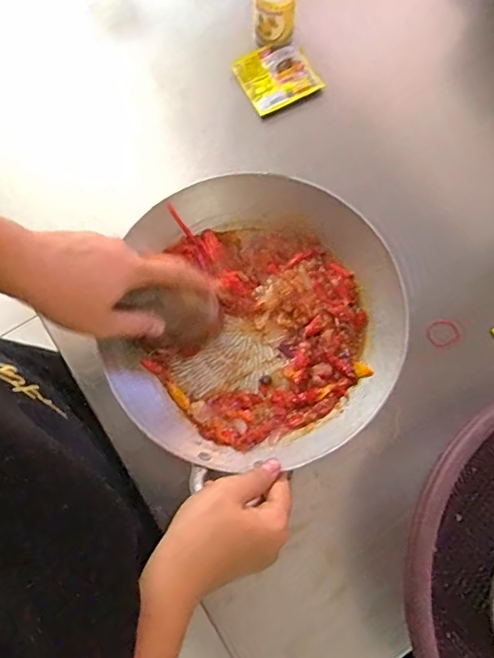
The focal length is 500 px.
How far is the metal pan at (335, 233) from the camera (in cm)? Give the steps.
Opposite edges: (98, 346), (407, 346)
Real span ≈ 30.1 cm
Span in the image = 407 − 98 = 309 px
Distance from the camera = focal length × real span / span in the image = 500 × 30.1 / 309 = 48.7 cm
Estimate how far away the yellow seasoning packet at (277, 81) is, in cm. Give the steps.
Opposite edges: (242, 90), (307, 59)
Real span ≈ 8.4 cm
Span in the image = √((307 − 242)² + (90 − 59)²) = 72 px
Distance from the camera = focal length × real span / span in the image = 500 × 8.4 / 72 = 58.3 cm
